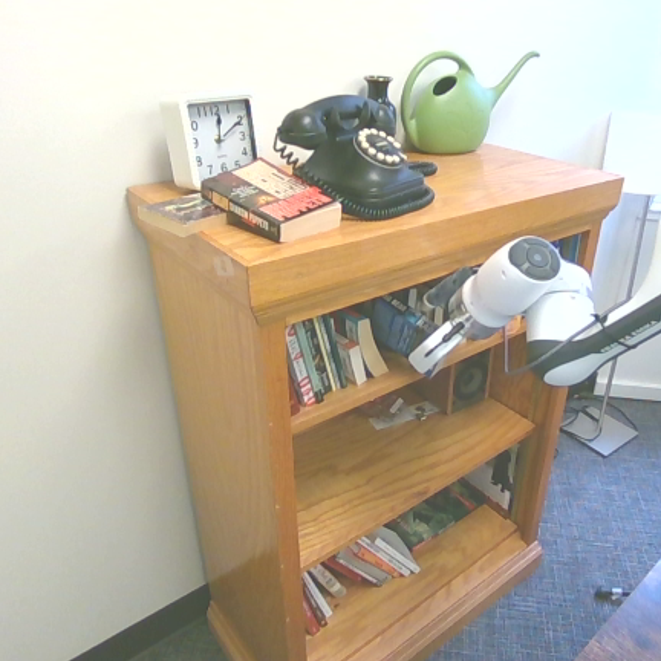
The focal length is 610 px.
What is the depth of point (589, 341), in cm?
77.7
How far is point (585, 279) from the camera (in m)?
0.861
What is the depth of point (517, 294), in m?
0.811
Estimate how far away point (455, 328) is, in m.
0.900
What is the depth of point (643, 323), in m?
0.736
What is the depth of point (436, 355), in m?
0.908
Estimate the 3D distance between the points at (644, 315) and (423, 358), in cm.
33.0
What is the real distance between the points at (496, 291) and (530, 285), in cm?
4.9
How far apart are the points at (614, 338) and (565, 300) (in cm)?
9.9
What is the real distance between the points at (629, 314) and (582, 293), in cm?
11.4
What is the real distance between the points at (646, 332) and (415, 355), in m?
0.335
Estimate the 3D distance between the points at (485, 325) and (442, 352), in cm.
7.5
